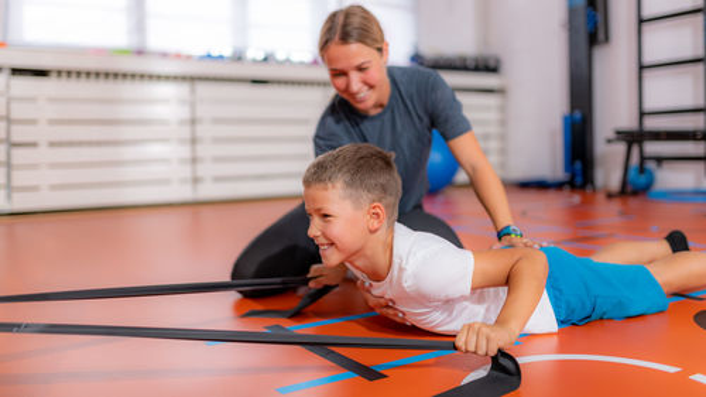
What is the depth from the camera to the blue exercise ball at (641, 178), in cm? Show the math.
Opposite edges: (627, 178), (655, 178)
True span across the view ~ 21.3 cm
Apparent span = 655 - 627 = 28 px
Focal length ~ 620 px
Distance = focal length * true span / apparent span = 620 * 21.3 / 28 = 471.6 cm
